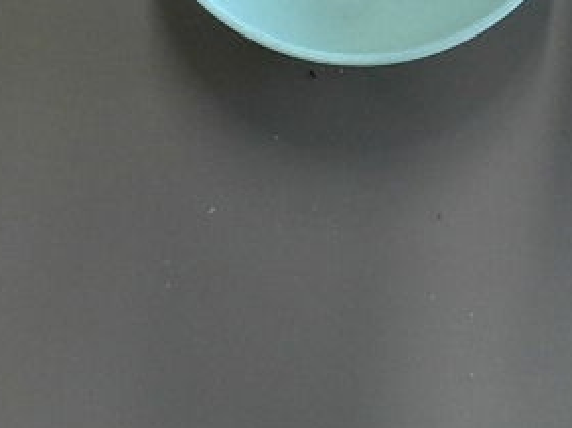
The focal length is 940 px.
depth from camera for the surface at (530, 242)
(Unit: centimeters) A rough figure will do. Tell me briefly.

Looking through the camera, the surface at (530, 242) is about 31 centimeters away.

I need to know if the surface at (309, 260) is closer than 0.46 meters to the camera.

yes

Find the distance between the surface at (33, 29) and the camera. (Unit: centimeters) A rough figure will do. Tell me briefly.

The surface at (33, 29) lies at roughly 34 centimeters from the camera.

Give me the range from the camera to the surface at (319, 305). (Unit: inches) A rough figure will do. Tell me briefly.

Seen from the camera, the surface at (319, 305) lies at a depth of 13 inches.

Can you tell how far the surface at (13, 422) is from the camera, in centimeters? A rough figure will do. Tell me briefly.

The surface at (13, 422) is at a depth of 34 centimeters.

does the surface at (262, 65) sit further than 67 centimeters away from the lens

no

